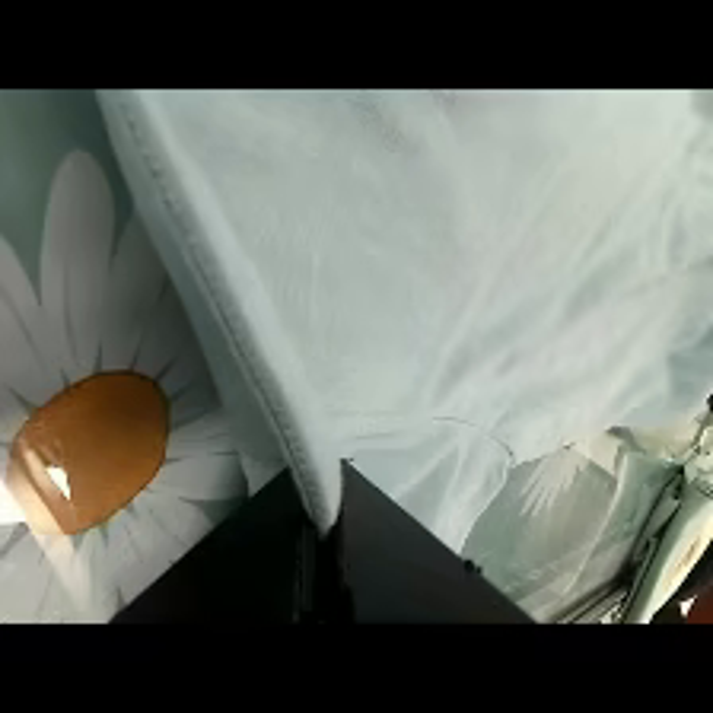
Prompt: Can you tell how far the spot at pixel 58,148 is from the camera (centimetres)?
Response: About 12.6 centimetres.

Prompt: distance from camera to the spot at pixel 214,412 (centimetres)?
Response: Somewhere near 18.2 centimetres.

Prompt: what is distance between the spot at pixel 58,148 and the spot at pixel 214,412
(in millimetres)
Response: Approximately 75 millimetres.

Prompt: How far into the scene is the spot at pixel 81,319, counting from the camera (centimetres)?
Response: Looks like 14.3 centimetres.

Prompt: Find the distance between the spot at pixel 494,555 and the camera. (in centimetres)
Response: About 39.8 centimetres.

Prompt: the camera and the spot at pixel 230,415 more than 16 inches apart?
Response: No.

